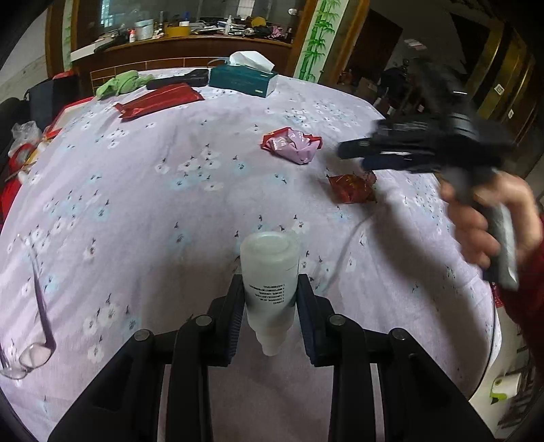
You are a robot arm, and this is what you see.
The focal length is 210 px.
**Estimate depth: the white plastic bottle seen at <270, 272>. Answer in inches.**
3.6 in

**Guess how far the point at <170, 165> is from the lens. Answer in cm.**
23.3 cm

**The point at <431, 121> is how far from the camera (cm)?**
10.6 cm

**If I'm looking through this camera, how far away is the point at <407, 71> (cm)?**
185.1 cm

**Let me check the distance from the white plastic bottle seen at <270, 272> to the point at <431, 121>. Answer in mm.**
155 mm

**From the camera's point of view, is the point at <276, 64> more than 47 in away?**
no

